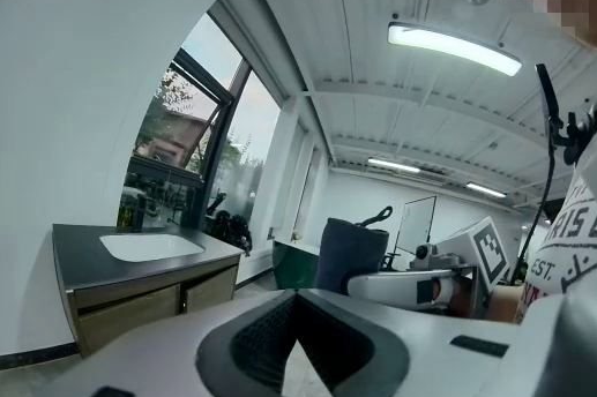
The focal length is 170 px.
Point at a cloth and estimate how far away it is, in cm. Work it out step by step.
Position in the image: (352, 251)
Edge pixels: (320, 243), (385, 253)
Size in the image = sqrt((385 - 320)^2 + (253 - 243)^2) = 66 px
Actual size ≈ 5.9 cm
Depth = focal length * actual size / size in the image = 170 * 5.9 / 66 = 15.2 cm
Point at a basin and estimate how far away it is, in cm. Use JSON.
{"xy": [149, 246], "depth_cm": 63.8}
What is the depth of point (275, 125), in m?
2.568
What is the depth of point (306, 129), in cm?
322.4
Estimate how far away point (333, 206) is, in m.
4.454
